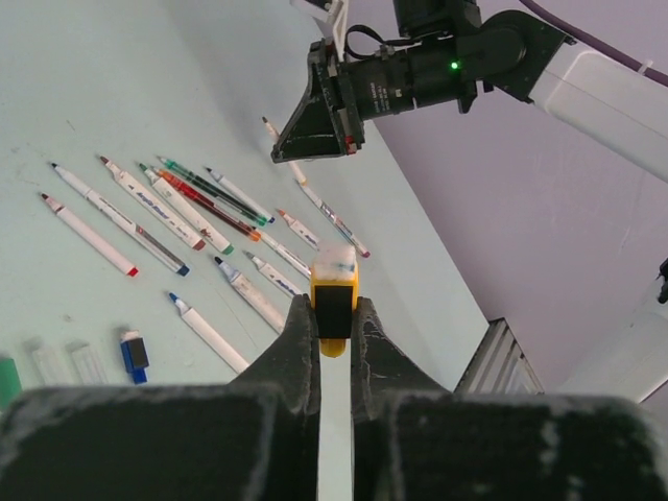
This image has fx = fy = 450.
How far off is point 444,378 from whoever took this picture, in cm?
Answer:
61.3 cm
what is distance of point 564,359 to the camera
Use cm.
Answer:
77.6 cm
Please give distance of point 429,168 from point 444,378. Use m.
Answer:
0.359 m
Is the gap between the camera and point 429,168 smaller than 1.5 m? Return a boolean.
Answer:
true
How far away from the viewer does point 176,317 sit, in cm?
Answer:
37.8 cm
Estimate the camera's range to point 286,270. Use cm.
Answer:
48.4 cm
